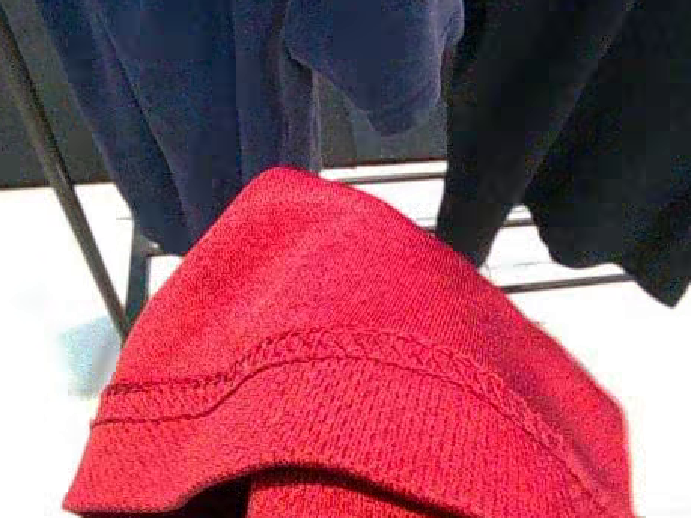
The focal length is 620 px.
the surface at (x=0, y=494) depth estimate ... 78.0 centimetres
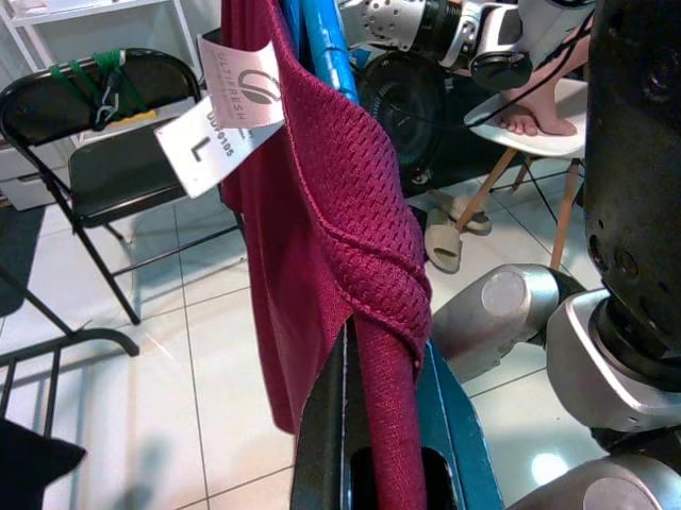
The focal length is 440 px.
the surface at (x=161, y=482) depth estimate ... 95.2 centimetres
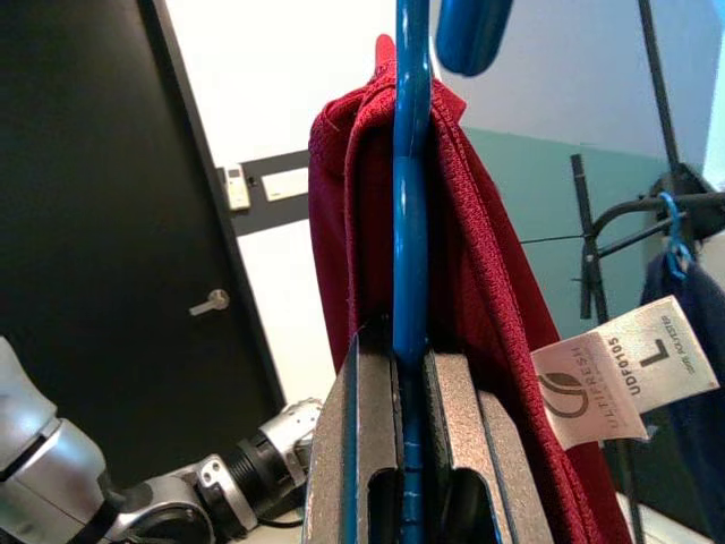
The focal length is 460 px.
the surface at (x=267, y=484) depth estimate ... 32.9 centimetres
